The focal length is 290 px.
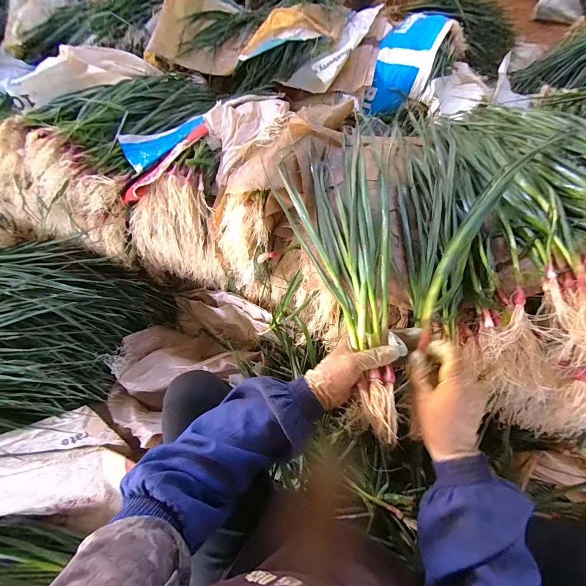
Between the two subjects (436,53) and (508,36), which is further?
(508,36)

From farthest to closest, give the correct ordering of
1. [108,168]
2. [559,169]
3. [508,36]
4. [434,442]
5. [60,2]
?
[60,2]
[508,36]
[108,168]
[559,169]
[434,442]

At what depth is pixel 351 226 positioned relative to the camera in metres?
0.495

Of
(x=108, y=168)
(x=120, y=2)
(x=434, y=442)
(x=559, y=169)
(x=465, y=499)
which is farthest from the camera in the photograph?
(x=120, y=2)

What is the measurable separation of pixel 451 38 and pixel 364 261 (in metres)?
1.157

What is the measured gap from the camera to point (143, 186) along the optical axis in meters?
0.696

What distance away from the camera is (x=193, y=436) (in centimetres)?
37.8

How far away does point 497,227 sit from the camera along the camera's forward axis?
517 mm

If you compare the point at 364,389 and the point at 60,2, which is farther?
the point at 60,2

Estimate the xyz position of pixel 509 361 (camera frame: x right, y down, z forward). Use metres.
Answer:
(0.315, 0.100, 0.425)

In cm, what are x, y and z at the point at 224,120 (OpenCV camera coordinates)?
(-17.7, -44.8, 75.8)

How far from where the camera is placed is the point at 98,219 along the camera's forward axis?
740 millimetres

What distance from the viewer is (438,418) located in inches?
13.60

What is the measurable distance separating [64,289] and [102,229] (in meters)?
0.172

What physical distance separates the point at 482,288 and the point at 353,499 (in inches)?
18.04

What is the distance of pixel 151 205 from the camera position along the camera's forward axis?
696 millimetres

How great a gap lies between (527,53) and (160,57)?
73.36 inches

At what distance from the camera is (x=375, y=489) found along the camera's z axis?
561mm

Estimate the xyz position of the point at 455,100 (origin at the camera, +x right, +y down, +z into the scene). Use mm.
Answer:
(528, -628, 951)

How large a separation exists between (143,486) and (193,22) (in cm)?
168.4

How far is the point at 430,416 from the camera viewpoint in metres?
0.351

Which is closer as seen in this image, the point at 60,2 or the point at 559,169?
the point at 559,169

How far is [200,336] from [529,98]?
1590 mm
